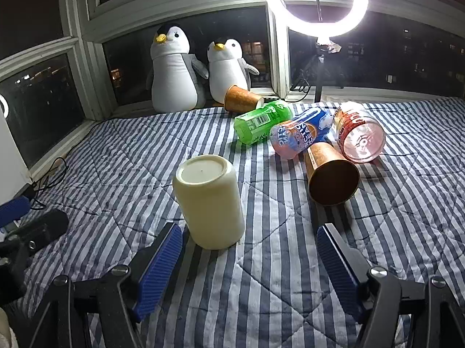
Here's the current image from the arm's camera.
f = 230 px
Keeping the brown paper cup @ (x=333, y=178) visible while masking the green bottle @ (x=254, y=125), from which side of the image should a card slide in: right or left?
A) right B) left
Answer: B) left
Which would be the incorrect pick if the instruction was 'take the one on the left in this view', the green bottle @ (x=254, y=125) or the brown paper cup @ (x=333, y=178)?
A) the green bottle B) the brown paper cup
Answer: B) the brown paper cup
